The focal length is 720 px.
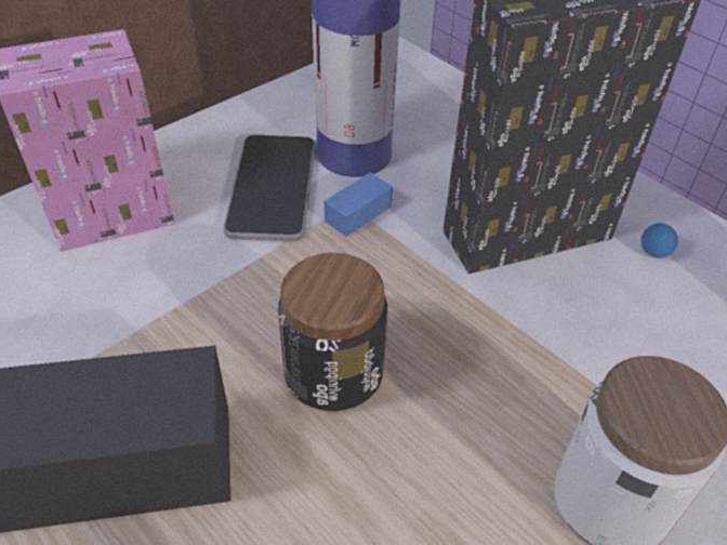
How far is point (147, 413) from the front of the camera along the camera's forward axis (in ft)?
1.417

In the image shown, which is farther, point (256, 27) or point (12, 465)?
point (256, 27)

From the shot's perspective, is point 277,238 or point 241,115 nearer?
point 277,238

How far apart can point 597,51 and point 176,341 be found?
37.6cm

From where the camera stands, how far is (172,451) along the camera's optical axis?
1.377 feet

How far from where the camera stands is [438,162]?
72.9cm

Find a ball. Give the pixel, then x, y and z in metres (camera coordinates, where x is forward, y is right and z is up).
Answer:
(659, 240), at (0.619, 0.257, 0.028)

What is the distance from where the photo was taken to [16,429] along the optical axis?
423 mm

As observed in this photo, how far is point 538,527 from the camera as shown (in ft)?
1.526

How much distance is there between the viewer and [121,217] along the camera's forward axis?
63.0 cm

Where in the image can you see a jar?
(332,331)

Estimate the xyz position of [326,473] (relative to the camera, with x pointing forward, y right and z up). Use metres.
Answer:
(0.490, -0.025, -0.136)

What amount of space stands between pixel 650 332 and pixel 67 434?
437mm

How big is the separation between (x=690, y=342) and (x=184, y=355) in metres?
0.395

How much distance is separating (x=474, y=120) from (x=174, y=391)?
290 mm

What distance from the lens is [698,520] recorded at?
0.471m

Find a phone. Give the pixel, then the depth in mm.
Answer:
(271, 189), 679 mm

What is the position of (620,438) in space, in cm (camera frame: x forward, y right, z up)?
(38.2, 13.8, -8.9)

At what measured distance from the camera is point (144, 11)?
0.764 m

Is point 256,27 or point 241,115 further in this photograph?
point 256,27
